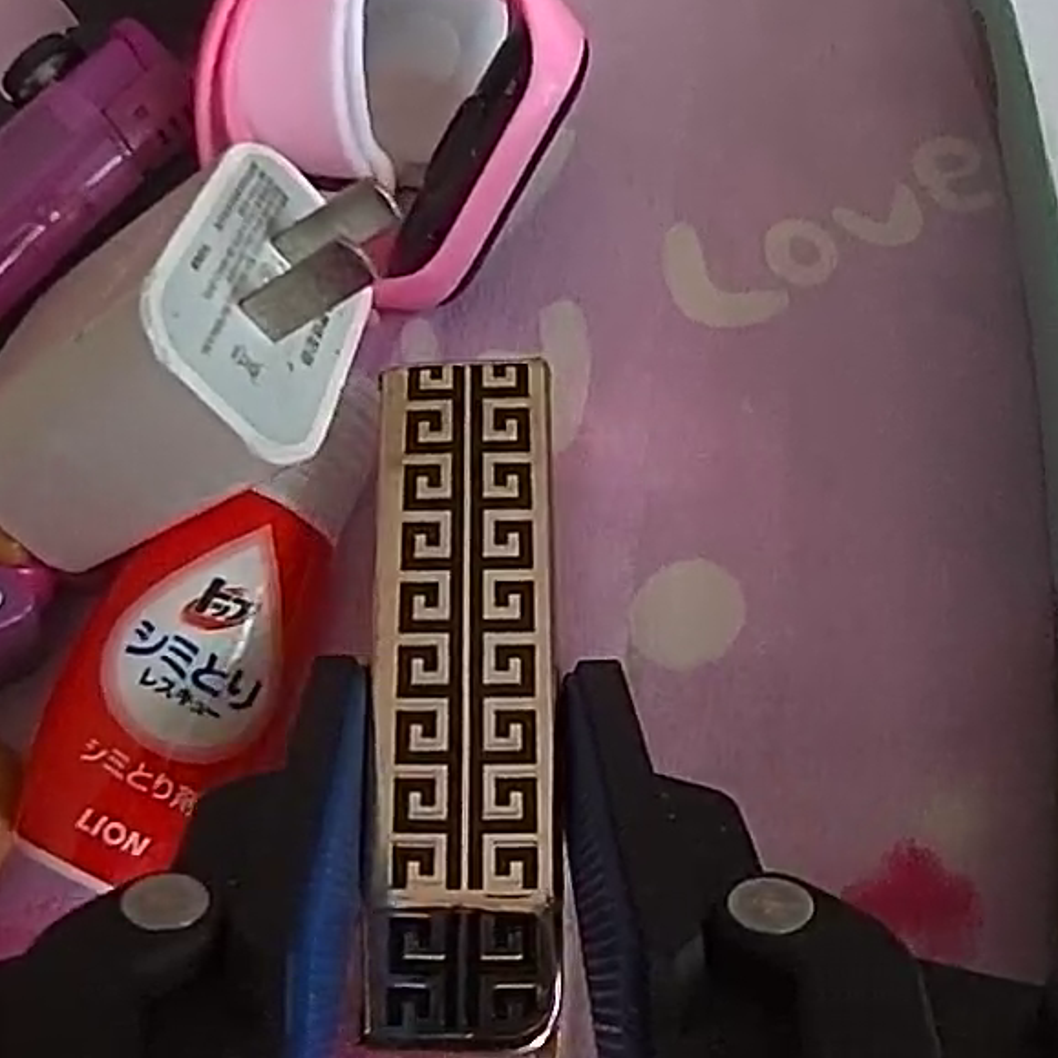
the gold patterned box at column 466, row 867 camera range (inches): 4.1
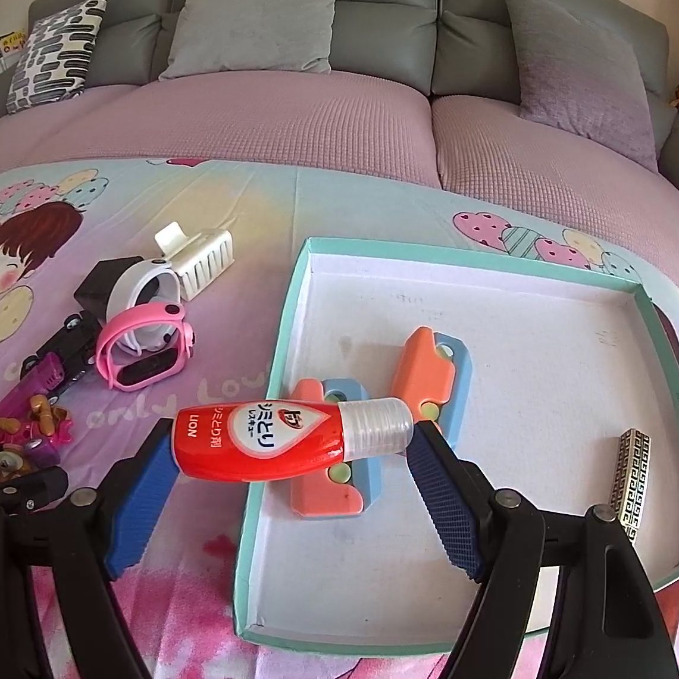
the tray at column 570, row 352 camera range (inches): 8.0
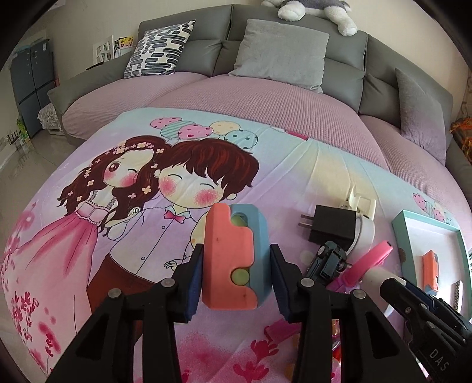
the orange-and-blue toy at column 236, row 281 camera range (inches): 3.8
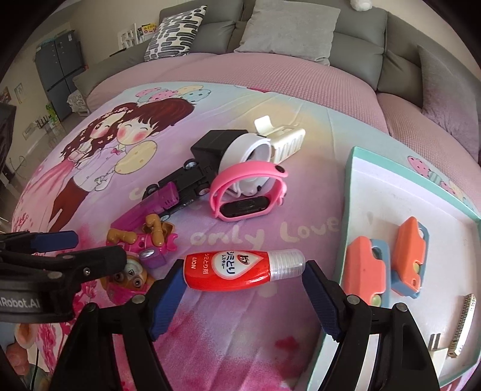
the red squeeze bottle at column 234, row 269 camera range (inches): 4.0
